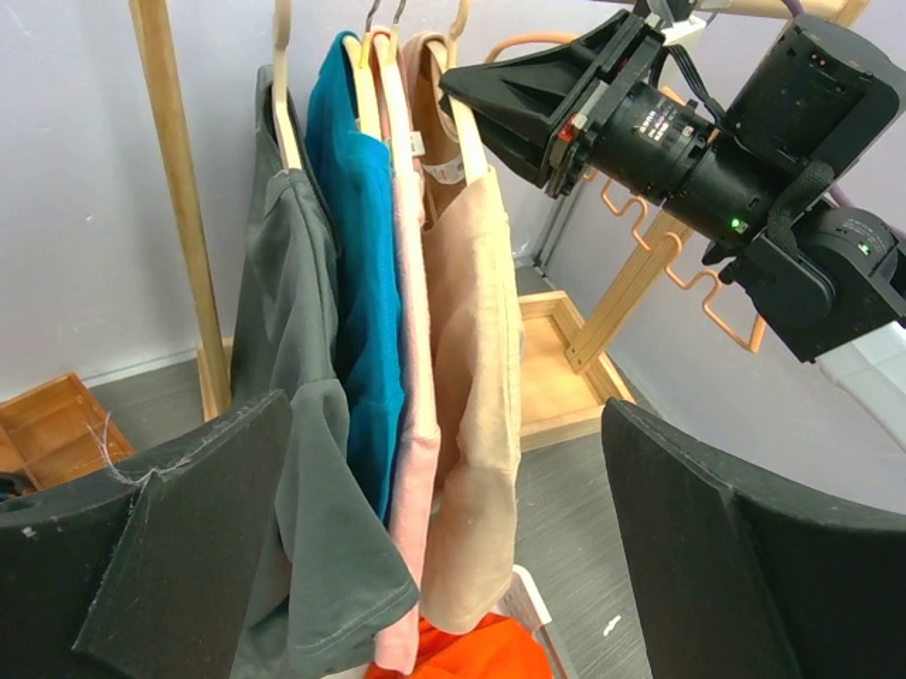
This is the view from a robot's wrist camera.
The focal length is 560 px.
So if I just push forward from here, do I pass within 50 mm of the grey shirt @ (x=290, y=368)? Reply YES or NO.
=> NO
So if I just push forward from here, do I pass within 50 mm of the beige t-shirt @ (x=474, y=355)? Reply YES or NO.
=> NO
Would the beige t-shirt @ (x=474, y=355) remain out ahead of the end effector after it moves 70 mm forward? Reply YES or NO.
=> YES
By how much should the gripper move forward to bring its tips level with the grey shirt @ (x=290, y=368)?
=> About 68 mm.
